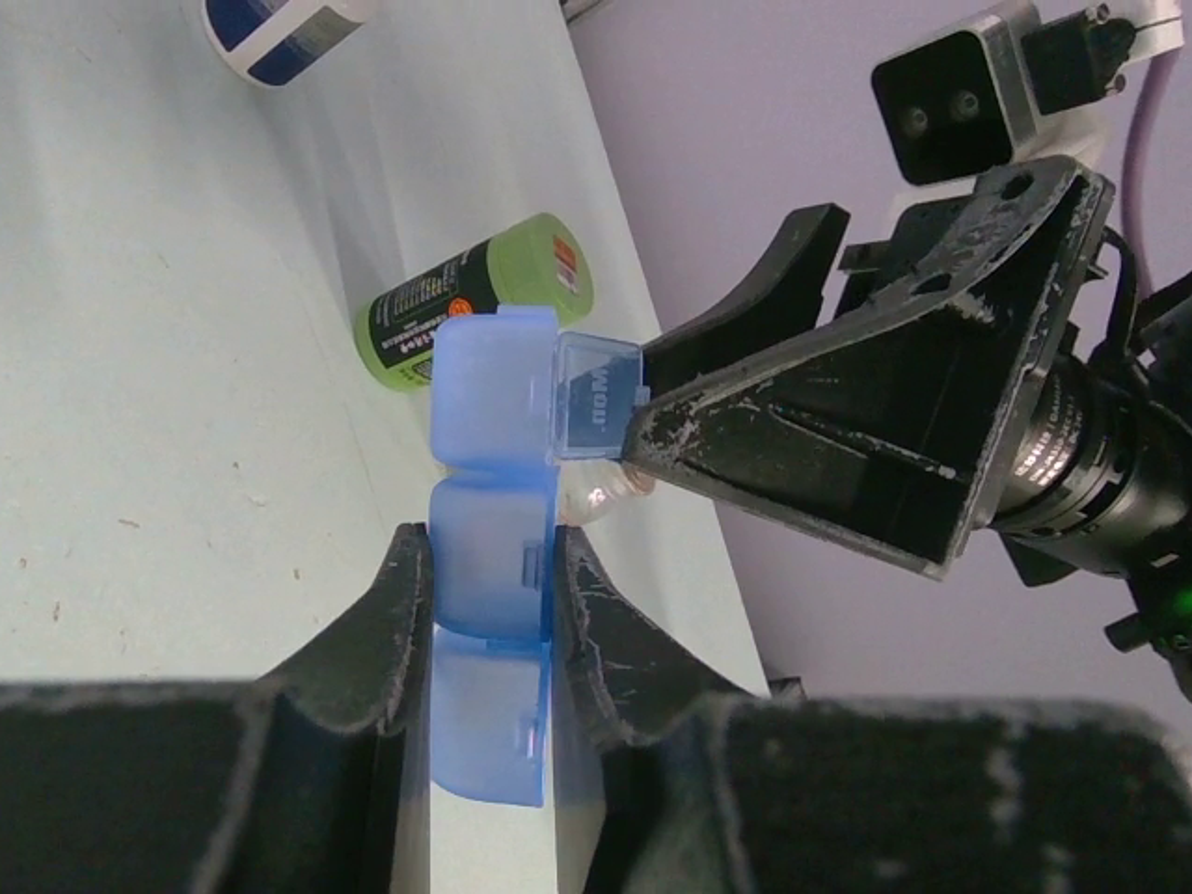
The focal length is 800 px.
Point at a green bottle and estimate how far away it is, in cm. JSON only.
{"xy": [528, 269], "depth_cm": 33.7}
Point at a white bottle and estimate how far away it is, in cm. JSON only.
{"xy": [269, 36], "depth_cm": 35.3}
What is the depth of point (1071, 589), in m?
0.654
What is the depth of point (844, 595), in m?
0.750
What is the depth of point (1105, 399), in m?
0.227
